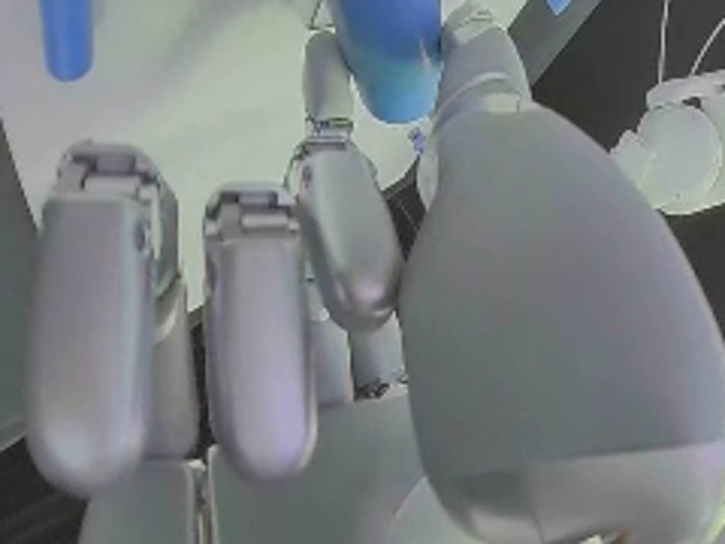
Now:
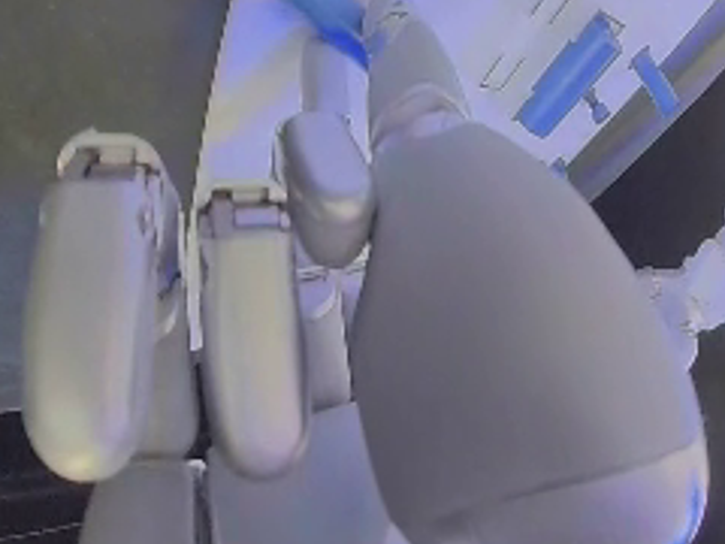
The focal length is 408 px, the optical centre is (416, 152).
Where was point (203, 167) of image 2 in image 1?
[35, 205]
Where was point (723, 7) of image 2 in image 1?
out of view
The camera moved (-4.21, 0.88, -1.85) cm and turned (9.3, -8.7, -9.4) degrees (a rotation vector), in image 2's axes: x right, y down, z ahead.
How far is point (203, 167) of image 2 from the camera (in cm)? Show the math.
In image 1: (35, 205)
Lens distortion: too large to triangulate
Depth by eye ~ 15.0 cm
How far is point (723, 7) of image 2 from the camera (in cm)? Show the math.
In image 1: out of view, so can't triangulate
Depth by eye ~ 34.9 cm
